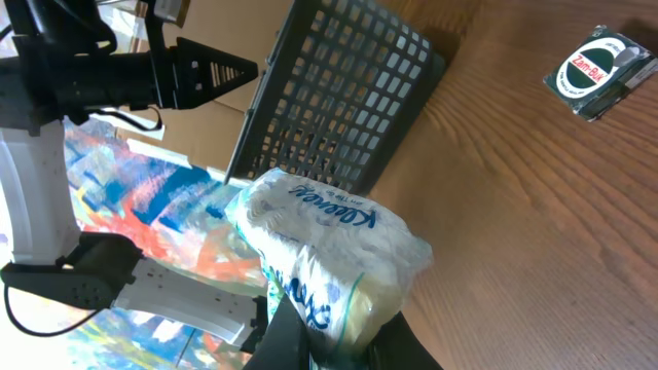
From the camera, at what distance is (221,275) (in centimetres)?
121.0

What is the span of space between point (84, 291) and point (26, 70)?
0.269 meters

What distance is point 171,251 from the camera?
1136 millimetres

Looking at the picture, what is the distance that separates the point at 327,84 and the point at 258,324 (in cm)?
39.6

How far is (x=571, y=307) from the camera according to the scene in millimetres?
263

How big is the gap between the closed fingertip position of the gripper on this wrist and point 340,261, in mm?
27

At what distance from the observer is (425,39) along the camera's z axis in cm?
55.9

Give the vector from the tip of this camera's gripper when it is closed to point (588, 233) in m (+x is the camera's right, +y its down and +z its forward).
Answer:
(0.215, 0.007, 0.175)

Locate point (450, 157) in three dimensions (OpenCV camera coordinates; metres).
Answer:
(0.178, -0.036, 0.475)

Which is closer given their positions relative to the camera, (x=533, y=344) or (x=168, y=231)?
(x=533, y=344)

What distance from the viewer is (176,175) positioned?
3.318 ft

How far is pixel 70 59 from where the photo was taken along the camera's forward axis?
332 millimetres

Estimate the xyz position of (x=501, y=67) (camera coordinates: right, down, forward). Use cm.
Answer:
(23.3, -15.4, 44.1)

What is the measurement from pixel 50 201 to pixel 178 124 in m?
0.576

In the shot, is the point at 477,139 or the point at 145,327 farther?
the point at 145,327

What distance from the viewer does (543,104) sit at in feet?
1.169

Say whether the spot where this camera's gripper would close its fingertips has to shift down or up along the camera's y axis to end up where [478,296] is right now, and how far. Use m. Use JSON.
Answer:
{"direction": "down", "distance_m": 0.084}

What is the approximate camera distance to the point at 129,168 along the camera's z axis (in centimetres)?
98.2

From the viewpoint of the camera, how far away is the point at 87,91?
341mm

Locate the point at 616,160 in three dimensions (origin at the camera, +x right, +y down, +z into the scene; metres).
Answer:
(0.237, -0.018, 0.270)

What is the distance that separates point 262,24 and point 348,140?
0.445 meters

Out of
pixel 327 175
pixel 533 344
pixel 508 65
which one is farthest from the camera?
pixel 327 175

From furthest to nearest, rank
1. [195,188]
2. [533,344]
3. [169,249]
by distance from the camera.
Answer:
1. [169,249]
2. [195,188]
3. [533,344]

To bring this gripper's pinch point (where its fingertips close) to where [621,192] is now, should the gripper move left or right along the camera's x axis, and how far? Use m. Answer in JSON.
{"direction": "right", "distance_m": 0.231}

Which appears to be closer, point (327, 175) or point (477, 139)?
point (477, 139)

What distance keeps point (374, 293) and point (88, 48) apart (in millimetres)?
398

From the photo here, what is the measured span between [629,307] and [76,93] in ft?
1.685
